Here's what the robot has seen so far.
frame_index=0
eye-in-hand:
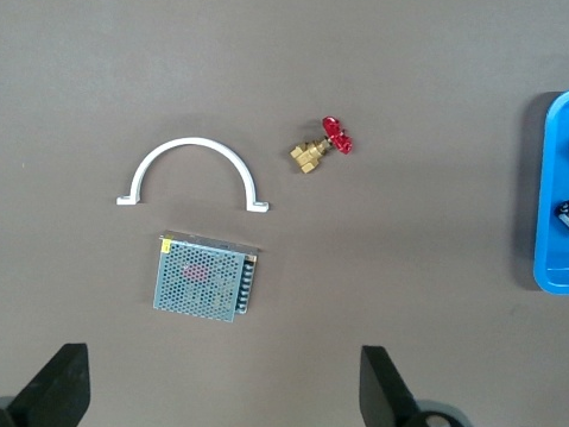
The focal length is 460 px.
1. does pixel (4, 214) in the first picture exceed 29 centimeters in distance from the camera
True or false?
True.
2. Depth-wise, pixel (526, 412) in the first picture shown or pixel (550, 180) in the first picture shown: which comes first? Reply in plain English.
Between pixel (526, 412) in the first picture shown and pixel (550, 180) in the first picture shown, the one more in the foreground is pixel (550, 180) in the first picture shown.
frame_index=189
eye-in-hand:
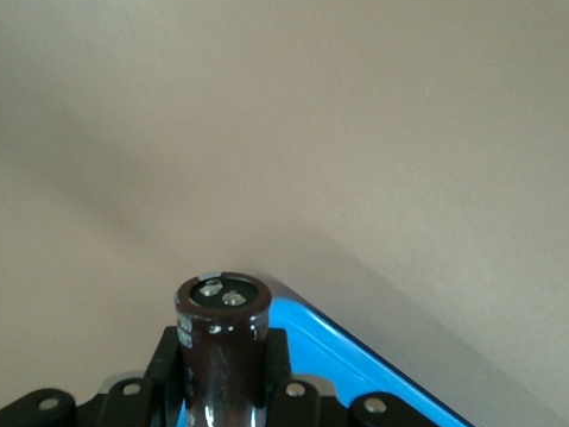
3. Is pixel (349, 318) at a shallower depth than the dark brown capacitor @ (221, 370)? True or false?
False.
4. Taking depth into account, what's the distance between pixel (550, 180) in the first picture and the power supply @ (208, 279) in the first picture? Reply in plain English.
The real-world distance between pixel (550, 180) in the first picture and the power supply @ (208, 279) in the first picture is approximately 44.9 centimeters.
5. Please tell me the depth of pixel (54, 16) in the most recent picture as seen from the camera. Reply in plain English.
Along the camera's viewing axis, pixel (54, 16) in the most recent picture is 27.6 centimeters out.
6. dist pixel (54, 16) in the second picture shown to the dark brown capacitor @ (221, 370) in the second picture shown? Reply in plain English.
Measured in 3D, the distance from pixel (54, 16) in the second picture shown to the dark brown capacitor @ (221, 370) in the second picture shown is 25.6 centimeters.
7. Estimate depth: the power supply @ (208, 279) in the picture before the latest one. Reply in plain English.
Measured from the camera, the power supply @ (208, 279) in the picture before the latest one is 60.7 centimeters away.
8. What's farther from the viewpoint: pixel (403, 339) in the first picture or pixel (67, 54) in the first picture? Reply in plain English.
Between pixel (67, 54) in the first picture and pixel (403, 339) in the first picture, the one that lies farther from the camera is pixel (403, 339) in the first picture.
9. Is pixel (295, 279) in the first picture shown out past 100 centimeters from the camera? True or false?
False.
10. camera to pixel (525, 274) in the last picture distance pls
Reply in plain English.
Relative to the camera, pixel (525, 274) in the last picture sits at a depth of 33.4 centimeters.
